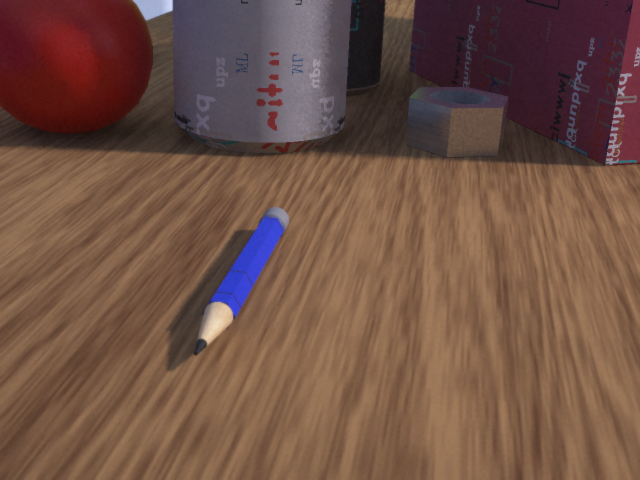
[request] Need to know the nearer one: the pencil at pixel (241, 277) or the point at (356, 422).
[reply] the point at (356, 422)
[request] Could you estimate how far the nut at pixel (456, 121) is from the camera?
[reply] 35.7 cm
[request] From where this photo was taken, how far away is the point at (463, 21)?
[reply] 46.1 cm
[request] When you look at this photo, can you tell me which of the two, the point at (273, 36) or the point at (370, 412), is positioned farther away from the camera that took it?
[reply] the point at (273, 36)
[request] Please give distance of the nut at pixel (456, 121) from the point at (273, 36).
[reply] 8.1 cm
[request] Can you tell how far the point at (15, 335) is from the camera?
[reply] 20.8 cm
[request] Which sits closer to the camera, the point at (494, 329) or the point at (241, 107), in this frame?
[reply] the point at (494, 329)
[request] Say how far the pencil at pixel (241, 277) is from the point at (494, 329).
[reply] 6.4 cm
